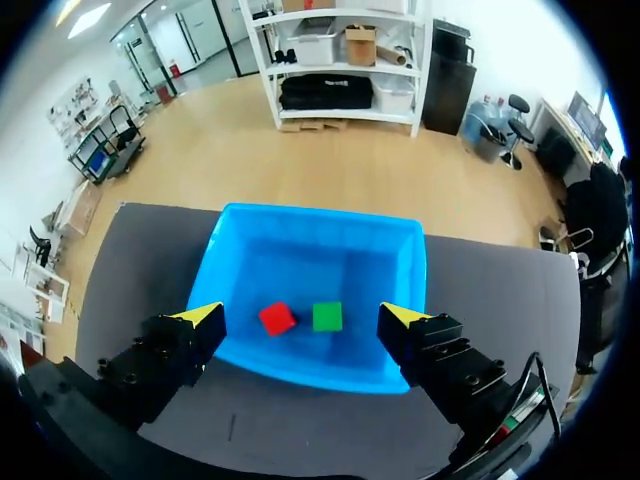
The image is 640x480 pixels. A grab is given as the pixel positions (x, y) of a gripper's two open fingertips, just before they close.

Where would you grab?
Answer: [[306, 318], [351, 317]]

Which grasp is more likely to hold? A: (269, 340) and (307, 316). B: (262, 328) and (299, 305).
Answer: B

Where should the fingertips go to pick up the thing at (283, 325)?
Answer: [[263, 330], [302, 309]]

